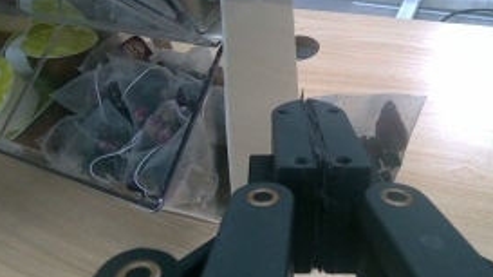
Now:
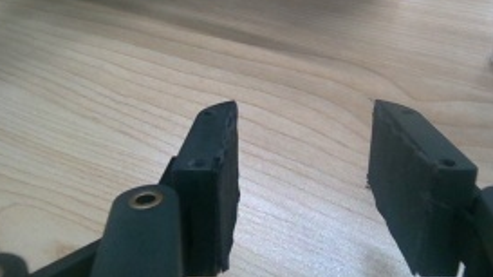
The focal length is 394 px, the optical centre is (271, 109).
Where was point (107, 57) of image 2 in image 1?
out of view
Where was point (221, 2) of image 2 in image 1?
[85, 227]
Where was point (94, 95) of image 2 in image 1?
out of view
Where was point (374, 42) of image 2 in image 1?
out of view
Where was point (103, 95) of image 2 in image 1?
out of view
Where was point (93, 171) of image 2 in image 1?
out of view
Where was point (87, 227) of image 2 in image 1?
out of view
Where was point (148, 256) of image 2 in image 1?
on the gripper
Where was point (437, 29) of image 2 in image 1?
hidden
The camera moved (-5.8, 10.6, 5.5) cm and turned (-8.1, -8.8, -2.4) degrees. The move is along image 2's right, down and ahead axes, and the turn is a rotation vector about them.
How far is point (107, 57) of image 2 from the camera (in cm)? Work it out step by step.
Match in image 1: out of view, so can't triangulate
Depth by eye ≈ 23.4 cm
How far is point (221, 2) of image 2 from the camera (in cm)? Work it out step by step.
Match in image 1: (85, 227)
Lens distortion: small
Without the rotation = (85, 227) rotated by (8.1, 8.8, 2.4) degrees = (156, 158)
Shift in y = 158 - 2 = 156 px
Pixels from centre = 158 - 109 = 49 px
Depth = (focal length · move down - pixels from centre · move ahead) / shift = (394 · 10.6 - 49 · 5.5) / 156 = (4176.4 - 269.5) / 156 = 3906.9 / 156 = 25.0 cm
